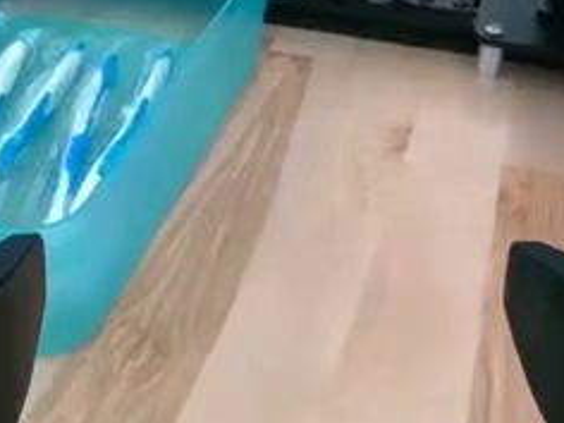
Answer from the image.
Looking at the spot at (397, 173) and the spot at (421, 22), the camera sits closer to the spot at (397, 173).
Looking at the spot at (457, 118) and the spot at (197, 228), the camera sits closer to the spot at (197, 228).
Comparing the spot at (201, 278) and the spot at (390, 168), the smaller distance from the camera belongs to the spot at (201, 278).
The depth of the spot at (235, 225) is 12.8 inches.
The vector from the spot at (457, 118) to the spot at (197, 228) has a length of 5.9 inches.
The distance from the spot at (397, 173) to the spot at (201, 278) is 4.3 inches.
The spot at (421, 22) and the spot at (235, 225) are 7.2 inches apart.
